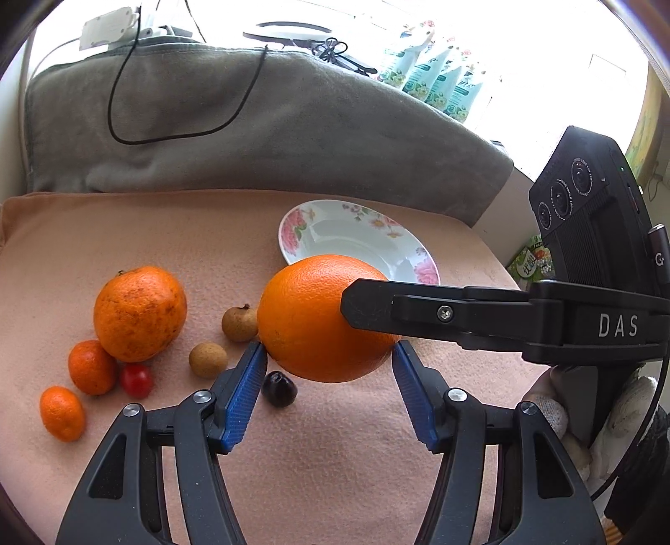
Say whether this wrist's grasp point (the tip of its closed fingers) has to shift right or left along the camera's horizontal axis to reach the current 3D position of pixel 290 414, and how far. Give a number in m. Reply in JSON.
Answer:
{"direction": "left", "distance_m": 0.027}

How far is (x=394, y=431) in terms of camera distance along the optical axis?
164mm

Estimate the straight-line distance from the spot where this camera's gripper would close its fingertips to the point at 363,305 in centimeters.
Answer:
4.8

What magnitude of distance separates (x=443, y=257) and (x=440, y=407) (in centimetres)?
33.2

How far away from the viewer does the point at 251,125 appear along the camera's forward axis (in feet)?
0.772

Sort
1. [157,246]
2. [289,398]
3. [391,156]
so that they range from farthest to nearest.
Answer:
[391,156] → [157,246] → [289,398]

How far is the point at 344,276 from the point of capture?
11.0cm

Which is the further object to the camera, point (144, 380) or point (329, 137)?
point (329, 137)

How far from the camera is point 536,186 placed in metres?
0.123

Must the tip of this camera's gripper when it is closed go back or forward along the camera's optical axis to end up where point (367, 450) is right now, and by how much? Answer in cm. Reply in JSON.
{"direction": "forward", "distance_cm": 2.0}

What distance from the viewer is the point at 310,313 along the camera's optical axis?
0.334 feet

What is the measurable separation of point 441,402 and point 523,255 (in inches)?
33.25

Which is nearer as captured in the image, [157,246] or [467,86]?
[157,246]

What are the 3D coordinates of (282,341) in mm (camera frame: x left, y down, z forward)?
(20, 26, 104)

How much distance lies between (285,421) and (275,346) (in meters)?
0.079

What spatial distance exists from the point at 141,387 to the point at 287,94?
30.1 centimetres

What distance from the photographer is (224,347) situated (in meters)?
0.176

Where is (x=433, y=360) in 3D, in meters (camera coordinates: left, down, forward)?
(-0.099, 0.078, 0.223)

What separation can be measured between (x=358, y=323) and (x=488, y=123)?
1660 millimetres

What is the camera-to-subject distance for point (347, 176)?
0.330 m

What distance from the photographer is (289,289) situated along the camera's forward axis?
0.350ft

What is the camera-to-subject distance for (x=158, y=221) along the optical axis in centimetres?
23.5

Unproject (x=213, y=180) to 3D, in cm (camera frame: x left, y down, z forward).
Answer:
(13.7, -11.6, 26.5)

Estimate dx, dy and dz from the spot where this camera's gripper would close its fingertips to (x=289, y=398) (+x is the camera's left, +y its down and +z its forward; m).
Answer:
(0.026, 0.043, 0.023)

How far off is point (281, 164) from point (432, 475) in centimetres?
34.1

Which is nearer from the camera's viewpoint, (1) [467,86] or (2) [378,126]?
(2) [378,126]

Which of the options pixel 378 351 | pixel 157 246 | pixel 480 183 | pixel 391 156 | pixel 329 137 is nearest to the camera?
pixel 378 351
